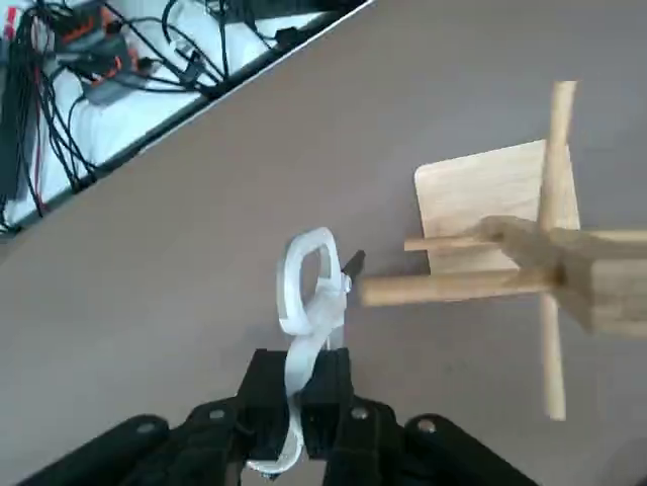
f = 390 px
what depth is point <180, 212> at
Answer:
~55.8 centimeters
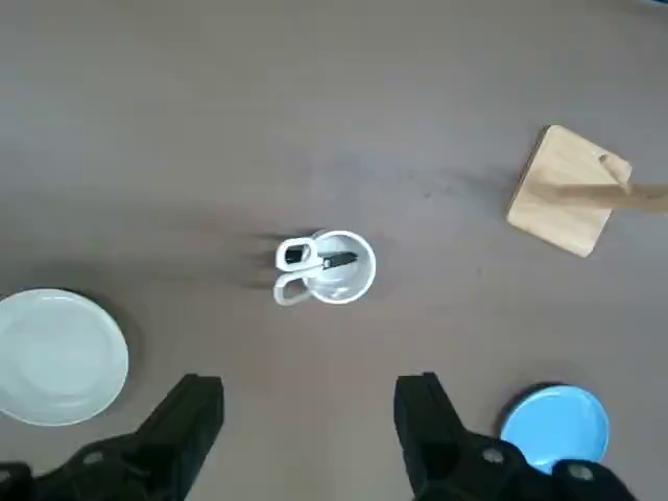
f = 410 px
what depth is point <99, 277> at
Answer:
~56.3 centimeters
